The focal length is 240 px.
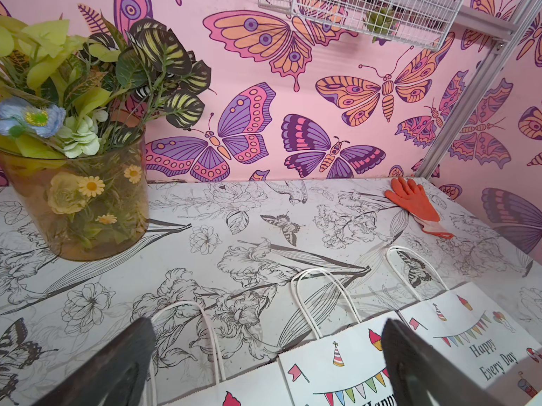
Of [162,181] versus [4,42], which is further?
[162,181]

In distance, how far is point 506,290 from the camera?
46.5 centimetres

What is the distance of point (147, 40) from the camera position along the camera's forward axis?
0.878 feet

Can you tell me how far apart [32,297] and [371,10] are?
0.666 meters

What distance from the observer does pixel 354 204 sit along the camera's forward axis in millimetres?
597

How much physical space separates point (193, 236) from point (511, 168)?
0.802 m

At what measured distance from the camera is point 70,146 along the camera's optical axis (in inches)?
10.75

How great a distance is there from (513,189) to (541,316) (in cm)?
32.2

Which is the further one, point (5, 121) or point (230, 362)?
point (230, 362)

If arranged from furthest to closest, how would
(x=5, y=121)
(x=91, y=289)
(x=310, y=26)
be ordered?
(x=310, y=26) → (x=91, y=289) → (x=5, y=121)

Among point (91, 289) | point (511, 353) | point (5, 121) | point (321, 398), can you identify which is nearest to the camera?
point (5, 121)

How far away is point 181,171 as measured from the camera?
535mm

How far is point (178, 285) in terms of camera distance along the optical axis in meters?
0.343

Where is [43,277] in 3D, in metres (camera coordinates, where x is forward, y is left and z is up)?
(0.315, 0.303, -0.093)

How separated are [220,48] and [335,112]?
0.304m

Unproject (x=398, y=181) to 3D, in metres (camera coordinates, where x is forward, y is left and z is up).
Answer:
(0.711, -0.384, 0.062)

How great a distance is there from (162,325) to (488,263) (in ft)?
2.131

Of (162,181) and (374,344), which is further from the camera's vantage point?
(162,181)

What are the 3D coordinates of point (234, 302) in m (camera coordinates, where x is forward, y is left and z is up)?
(0.340, 0.052, -0.134)

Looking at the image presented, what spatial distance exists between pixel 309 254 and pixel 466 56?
65.3 centimetres

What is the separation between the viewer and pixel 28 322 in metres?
0.272

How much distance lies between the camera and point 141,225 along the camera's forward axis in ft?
1.258

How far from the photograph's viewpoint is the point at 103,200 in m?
0.305
